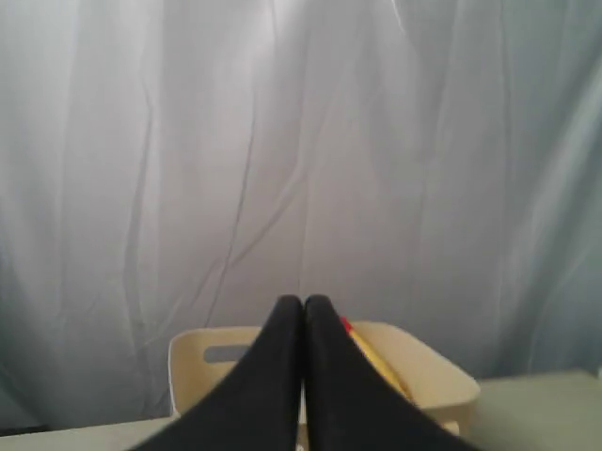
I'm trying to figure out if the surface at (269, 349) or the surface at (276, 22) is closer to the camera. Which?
the surface at (269, 349)

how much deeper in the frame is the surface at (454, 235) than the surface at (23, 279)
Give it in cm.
19.3 centimetres

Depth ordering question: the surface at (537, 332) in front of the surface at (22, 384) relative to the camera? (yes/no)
no

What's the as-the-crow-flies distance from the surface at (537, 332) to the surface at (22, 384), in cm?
102.8 centimetres

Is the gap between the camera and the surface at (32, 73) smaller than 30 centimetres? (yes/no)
no

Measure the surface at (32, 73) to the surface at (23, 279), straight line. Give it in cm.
32.0 centimetres

